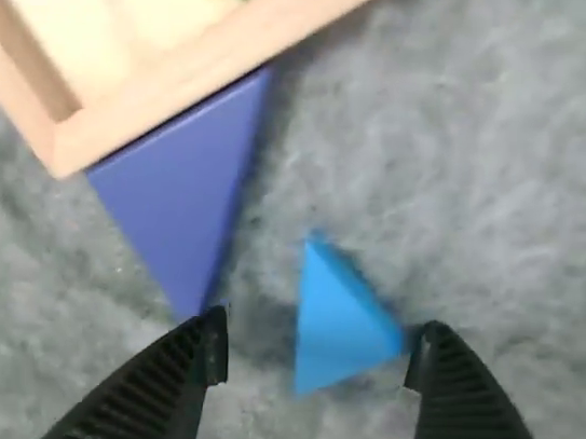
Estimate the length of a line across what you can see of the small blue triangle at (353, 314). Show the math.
Real size ≈ 2.5 cm
Edges: (296, 313), (394, 315)
Size in pixels = sqrt((394 - 296)^2 + (315 - 313)^2) = 98 px
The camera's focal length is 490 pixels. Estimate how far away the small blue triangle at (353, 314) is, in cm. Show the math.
Distance from the camera = focal length * real size / size in pixels = 490 * 2.5 / 98 = 12.5 cm
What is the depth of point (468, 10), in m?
0.088
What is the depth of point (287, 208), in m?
0.113
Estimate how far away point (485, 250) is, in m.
0.109
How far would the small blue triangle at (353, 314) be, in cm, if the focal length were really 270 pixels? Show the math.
Distance from the camera = focal length * real size / size in pixels = 270 * 2.5 / 98 = 6.9 cm
